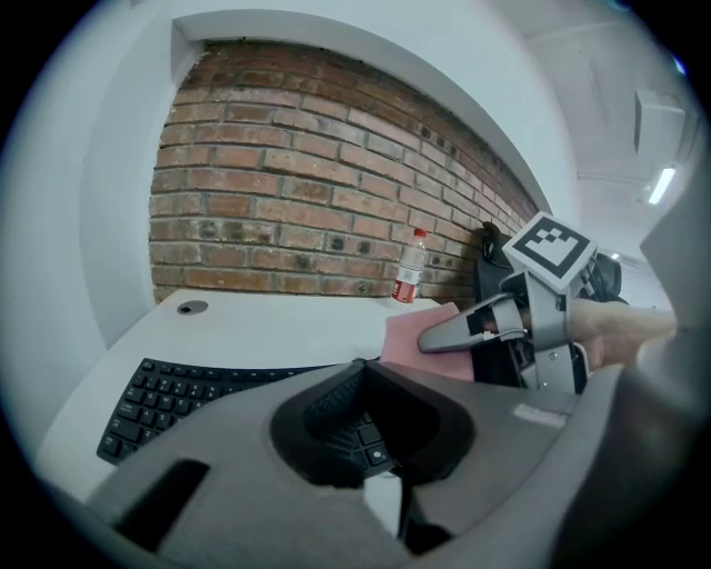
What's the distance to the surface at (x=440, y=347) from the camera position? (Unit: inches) 5.9 in.
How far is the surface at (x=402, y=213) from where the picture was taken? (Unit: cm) 47.6 cm.
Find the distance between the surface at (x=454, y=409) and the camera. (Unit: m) 0.048 m.
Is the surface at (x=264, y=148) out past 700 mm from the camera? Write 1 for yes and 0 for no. 0
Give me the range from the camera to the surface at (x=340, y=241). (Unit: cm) 43.6 cm.
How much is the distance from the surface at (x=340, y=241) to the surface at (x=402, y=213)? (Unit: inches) 8.2 in.
